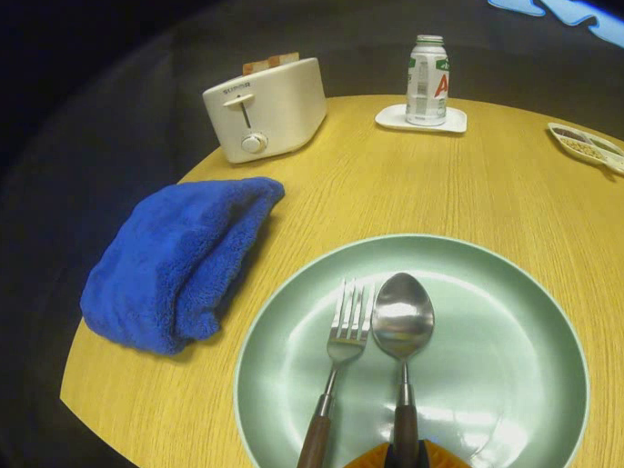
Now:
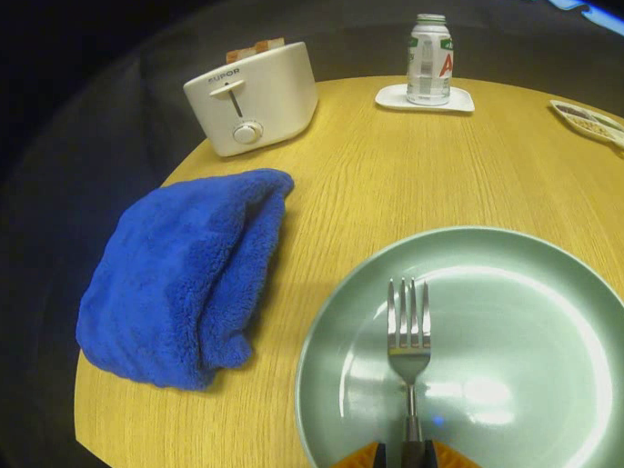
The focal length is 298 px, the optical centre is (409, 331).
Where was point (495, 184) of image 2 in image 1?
[466, 200]
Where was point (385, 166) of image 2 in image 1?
[367, 181]
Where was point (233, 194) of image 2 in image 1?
[223, 195]
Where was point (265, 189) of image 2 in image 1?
[250, 194]
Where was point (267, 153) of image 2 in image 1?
[271, 163]
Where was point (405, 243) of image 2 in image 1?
[360, 244]
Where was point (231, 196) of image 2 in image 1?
[221, 197]
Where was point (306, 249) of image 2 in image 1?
[282, 249]
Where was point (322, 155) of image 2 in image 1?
[315, 168]
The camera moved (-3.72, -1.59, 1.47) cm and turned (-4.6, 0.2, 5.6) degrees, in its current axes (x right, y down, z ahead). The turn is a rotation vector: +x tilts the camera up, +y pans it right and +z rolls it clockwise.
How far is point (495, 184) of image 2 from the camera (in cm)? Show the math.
Match in image 1: (466, 200)
Lens distortion: too large to triangulate
Depth ≈ 21.9 cm
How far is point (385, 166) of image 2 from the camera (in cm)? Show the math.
Match in image 1: (367, 181)
Lens distortion: too large to triangulate
Depth ≈ 22.4 cm
